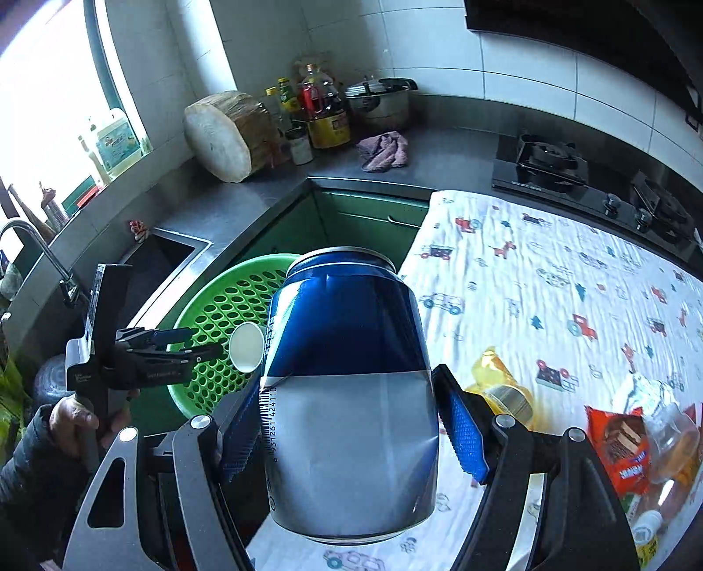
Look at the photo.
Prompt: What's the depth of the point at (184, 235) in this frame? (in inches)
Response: I'd estimate 23.1 in.

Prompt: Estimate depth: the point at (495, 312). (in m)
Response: Somewhere near 0.275 m.

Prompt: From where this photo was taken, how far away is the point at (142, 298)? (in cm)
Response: About 65.6 cm from the camera.

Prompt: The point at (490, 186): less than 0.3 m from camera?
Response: Nope

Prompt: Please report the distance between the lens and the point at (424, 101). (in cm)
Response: I'd say 73.9 cm.

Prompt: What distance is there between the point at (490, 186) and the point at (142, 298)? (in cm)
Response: My estimate is 98.0 cm.

